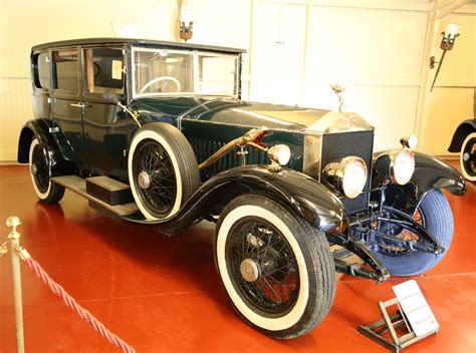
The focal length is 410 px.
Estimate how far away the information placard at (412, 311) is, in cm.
230.5
